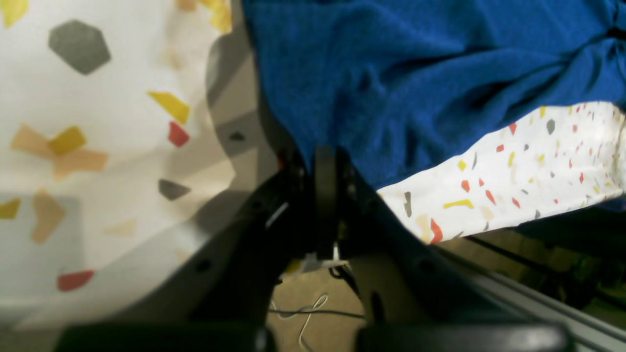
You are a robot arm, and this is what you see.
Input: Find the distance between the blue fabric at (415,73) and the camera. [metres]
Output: 0.131m.
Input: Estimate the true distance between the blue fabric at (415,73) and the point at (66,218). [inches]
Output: Estimated: 5.8in.
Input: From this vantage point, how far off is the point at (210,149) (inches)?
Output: 3.9in or so.
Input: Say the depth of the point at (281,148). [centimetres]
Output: About 10.9cm.
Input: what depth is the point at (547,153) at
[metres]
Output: Somewhere near 0.238m.
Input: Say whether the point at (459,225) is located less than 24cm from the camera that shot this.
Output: yes
